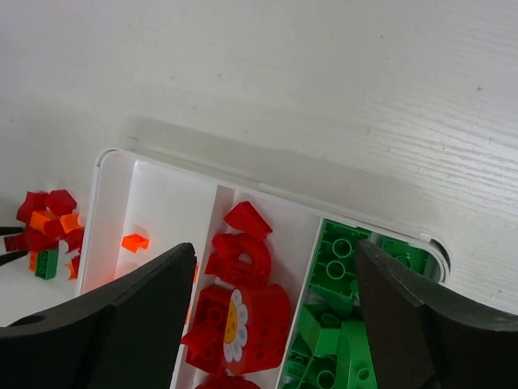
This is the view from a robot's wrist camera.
1. Should a gripper that must stay clear of the green brick at (46, 268) avoid moving right from the small orange lego at (134, 241), as seen by the camera?
no
2. Which of the small orange brick at (40, 217) or the small orange lego at (134, 241) could be slid right, as the camera sees it, without getting any closer to the other?
the small orange lego
3. Relative to the green brick at (46, 268), is a leftward gripper move in the camera view a move toward or away from it?
toward
